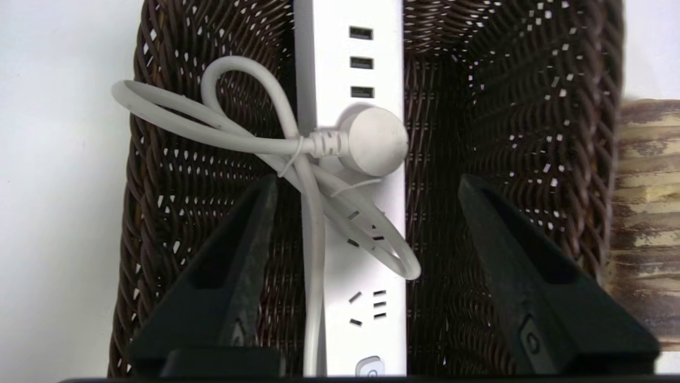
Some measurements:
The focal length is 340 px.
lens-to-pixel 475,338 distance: 22 cm
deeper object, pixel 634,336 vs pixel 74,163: Pixel 74,163
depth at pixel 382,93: 19 cm
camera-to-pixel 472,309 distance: 23 cm
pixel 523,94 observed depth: 20 cm
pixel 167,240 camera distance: 16 cm
